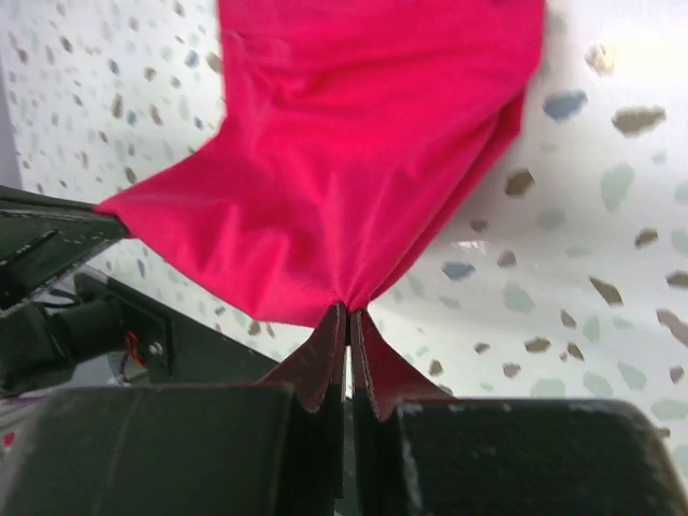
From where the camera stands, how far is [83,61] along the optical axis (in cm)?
43.1

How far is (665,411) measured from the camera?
207 millimetres

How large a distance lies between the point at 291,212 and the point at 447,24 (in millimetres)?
126

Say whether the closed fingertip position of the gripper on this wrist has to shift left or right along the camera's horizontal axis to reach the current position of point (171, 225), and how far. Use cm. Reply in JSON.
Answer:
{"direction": "left", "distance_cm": 9.5}

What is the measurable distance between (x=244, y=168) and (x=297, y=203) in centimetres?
5.7

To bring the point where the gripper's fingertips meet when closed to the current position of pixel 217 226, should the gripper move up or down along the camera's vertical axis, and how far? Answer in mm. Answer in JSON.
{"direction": "up", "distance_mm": 38}

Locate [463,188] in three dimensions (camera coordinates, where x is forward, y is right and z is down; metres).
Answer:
(0.218, 0.057, -0.039)

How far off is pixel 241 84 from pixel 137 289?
11.41 inches

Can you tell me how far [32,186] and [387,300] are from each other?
56.3 centimetres

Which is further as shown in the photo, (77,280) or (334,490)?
(77,280)

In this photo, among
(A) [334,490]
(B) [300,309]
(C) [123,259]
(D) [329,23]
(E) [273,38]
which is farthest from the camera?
(C) [123,259]

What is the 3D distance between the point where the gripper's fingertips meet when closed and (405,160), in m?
0.104

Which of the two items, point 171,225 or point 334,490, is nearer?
point 334,490

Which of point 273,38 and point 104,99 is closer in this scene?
point 273,38

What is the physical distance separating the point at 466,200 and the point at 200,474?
0.229 m

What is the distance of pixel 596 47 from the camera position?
7.47 inches

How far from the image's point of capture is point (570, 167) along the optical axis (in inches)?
8.14

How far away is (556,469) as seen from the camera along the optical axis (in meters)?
0.030

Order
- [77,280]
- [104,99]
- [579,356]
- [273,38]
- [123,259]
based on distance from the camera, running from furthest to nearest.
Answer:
[77,280] → [123,259] → [104,99] → [273,38] → [579,356]

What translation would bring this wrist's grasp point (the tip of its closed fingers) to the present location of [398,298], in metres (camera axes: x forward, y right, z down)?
(0.132, 0.032, 0.004)

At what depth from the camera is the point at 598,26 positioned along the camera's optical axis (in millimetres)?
188

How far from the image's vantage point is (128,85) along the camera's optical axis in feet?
1.297

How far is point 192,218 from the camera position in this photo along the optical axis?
8.89 inches

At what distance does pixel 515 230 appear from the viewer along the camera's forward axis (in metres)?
0.229

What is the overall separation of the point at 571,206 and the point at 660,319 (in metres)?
0.068

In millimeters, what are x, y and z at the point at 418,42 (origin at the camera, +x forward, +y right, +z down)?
(223, 35, -118)

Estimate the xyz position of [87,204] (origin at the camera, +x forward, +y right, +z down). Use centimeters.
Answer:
(23.6, -14.9, -3.4)
